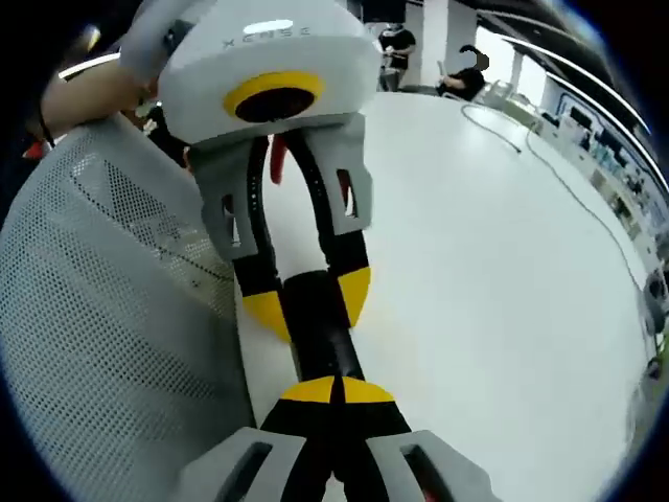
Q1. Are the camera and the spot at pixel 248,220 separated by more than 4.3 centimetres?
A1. yes

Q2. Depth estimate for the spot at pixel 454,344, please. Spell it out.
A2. fourteen centimetres

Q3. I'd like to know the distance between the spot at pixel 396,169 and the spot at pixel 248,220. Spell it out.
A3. twenty-four centimetres

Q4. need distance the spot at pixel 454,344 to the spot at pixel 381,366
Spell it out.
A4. six centimetres

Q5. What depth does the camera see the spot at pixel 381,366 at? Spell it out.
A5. fourteen centimetres

